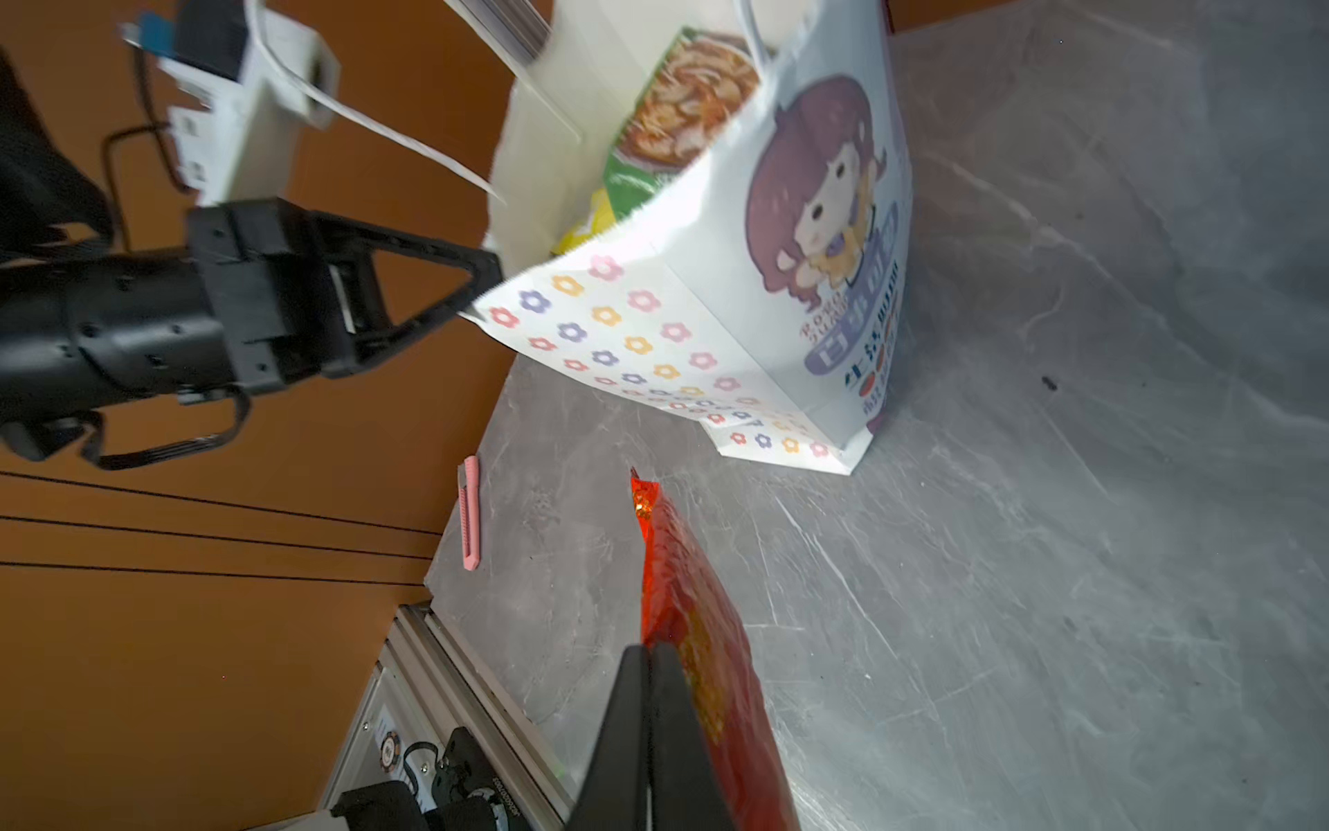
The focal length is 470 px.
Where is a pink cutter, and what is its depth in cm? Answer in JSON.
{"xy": [468, 471], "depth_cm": 63.1}
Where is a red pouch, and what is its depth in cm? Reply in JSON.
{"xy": [689, 615], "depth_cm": 10.3}
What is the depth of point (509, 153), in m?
0.259
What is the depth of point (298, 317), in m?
0.194
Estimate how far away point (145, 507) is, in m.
0.455
